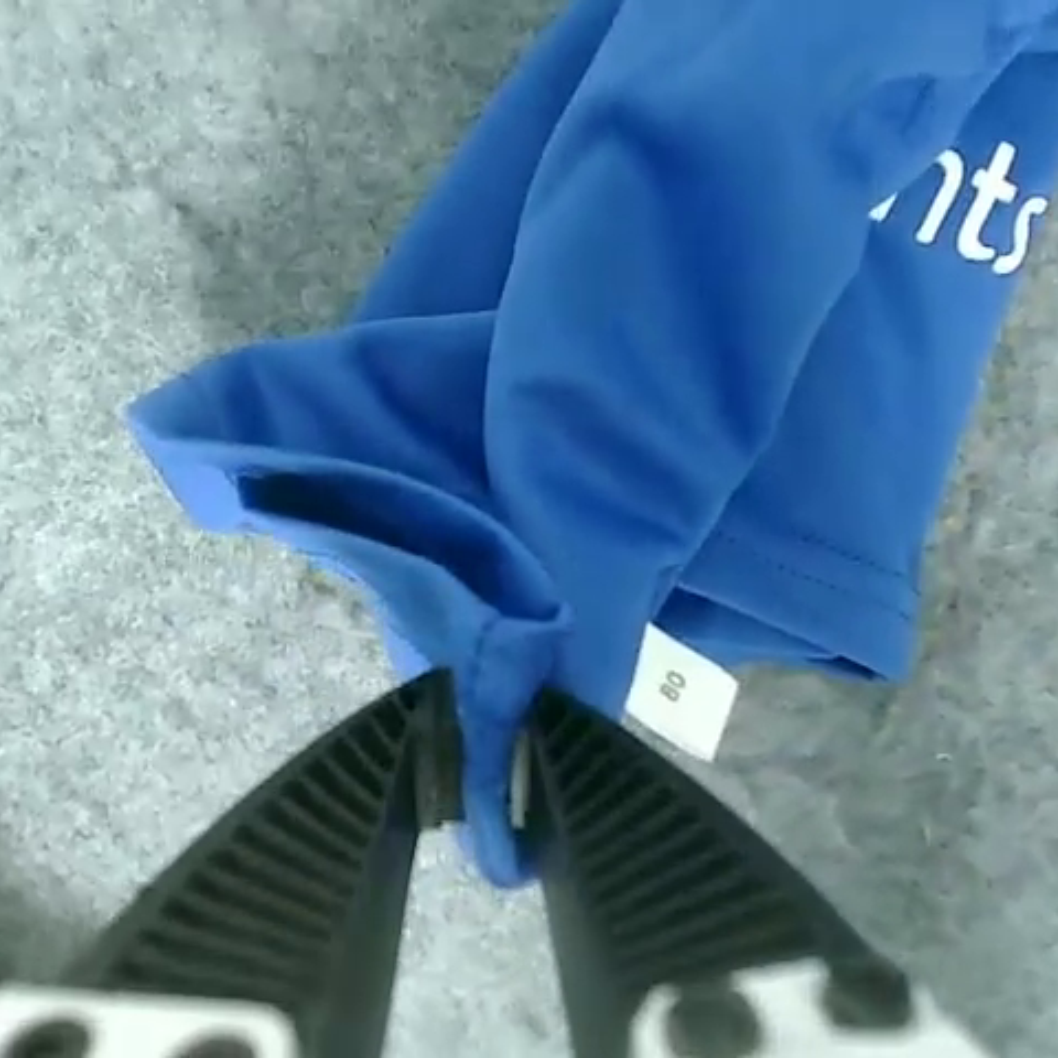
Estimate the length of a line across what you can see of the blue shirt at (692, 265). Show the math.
Actual size ≈ 10.8 cm
Endpoints: (516, 72), (929, 525)
Size in pixels = √((929 − 516)² + (525 − 72)²) = 613 px
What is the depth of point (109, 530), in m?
0.20
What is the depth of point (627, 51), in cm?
14.0
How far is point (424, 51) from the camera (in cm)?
17.6
